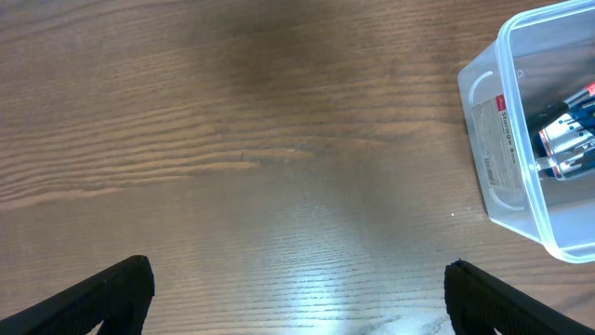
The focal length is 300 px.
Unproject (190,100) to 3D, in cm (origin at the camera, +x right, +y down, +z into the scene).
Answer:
(-12.1, -7.5, 33.3)

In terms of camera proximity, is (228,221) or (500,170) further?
(228,221)

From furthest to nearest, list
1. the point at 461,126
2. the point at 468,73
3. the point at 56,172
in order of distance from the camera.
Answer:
1. the point at 56,172
2. the point at 461,126
3. the point at 468,73

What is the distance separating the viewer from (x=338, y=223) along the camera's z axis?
321 millimetres

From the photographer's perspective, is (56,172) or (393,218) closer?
(393,218)

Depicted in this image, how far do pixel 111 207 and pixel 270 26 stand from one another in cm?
26.8

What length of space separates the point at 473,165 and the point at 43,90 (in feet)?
1.593

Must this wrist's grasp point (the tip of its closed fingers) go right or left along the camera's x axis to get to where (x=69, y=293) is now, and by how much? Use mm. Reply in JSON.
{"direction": "left", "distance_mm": 51}

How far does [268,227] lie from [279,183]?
4.9cm

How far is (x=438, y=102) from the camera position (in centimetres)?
31.6

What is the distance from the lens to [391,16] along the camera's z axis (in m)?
0.320

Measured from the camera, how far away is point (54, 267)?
340 mm

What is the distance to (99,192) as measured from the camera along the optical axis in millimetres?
338

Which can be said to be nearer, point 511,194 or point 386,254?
point 511,194

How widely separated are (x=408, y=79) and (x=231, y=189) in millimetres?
222

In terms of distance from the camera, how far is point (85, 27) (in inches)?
13.44

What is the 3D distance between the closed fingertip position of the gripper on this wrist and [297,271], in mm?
241

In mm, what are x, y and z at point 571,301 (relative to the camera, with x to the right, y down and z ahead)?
(278, 137, 306)

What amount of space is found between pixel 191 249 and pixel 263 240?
3.20 inches

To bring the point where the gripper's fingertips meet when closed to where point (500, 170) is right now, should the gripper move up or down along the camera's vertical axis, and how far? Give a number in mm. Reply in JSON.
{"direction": "up", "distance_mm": 31}

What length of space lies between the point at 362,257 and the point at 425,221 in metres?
0.076

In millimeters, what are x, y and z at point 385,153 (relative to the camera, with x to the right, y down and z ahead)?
(91, -16, 319)

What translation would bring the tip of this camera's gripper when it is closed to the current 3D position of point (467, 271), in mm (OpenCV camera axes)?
(48, -5, -11)

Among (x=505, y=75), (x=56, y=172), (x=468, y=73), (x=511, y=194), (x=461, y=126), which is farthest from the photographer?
(x=56, y=172)

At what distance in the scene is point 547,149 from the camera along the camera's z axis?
0.291m

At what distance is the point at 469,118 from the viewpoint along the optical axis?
303 mm

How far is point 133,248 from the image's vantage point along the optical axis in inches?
13.18
